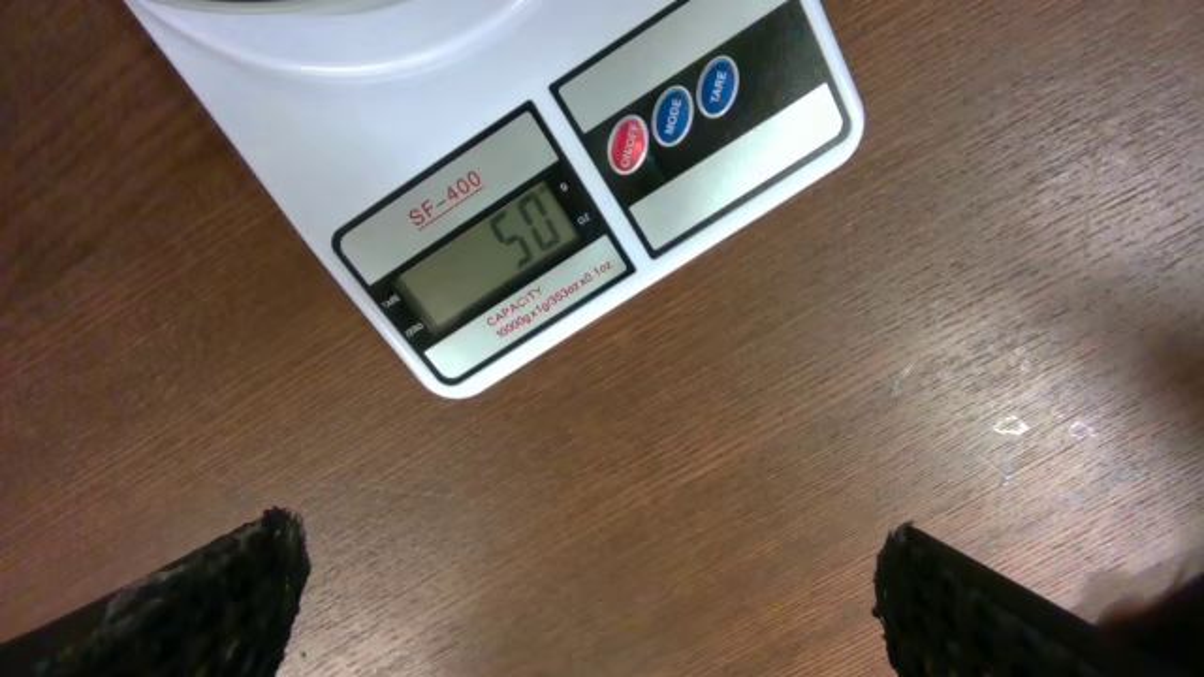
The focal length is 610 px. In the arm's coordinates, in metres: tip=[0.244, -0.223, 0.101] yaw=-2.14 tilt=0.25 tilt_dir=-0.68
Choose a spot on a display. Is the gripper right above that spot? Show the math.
Display: pixel (523, 232)
Going straight down, the gripper lands at: (590, 372)
Gap right in the image ≈ -0.019 m
Gap up in the image ≈ 0.047 m
Image right, in the arm's axes = (cos(yaw), sin(yaw)) = (cos(-2.14), sin(-2.14)) = (-0.539, -0.842)
Image up, in the arm's axes = (-sin(yaw), cos(yaw)) = (0.842, -0.539)
Move = gap right × image right + gap up × image up = -0.019 × (-0.539, -0.842) + 0.047 × (0.842, -0.539) = (0.050, -0.009) m
Goal = tip + move = (0.244, -0.223) + (0.050, -0.009) = (0.294, -0.232) m
Distance to move = √(0.050² + (-0.009)²) = 0.051 m
Lined up (within 0.02 m)? 0.051 ≥ 0.02, so no
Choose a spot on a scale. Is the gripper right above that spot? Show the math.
Scale: pixel (508, 151)
Going straight down, the gripper lands at: (590, 372)
Gap right in the image ≈ -0.023 m
Gap up in the image ≈ 0.068 m
Image right, in the arm's axes = (cos(yaw), sin(yaw)) = (cos(-2.14), sin(-2.14)) = (-0.539, -0.842)
Image up, in the arm's axes = (-sin(yaw), cos(yaw)) = (0.842, -0.539)
Move = gap right × image right + gap up × image up = -0.023 × (-0.539, -0.842) + 0.068 × (0.842, -0.539) = (0.070, -0.017) m
Goal = tip + move = (0.244, -0.223) + (0.070, -0.017) = (0.314, -0.240) m
Distance to move = √(0.070² + (-0.017)²) = 0.072 m
Lined up (within 0.02 m)? 0.072 ≥ 0.02, so no
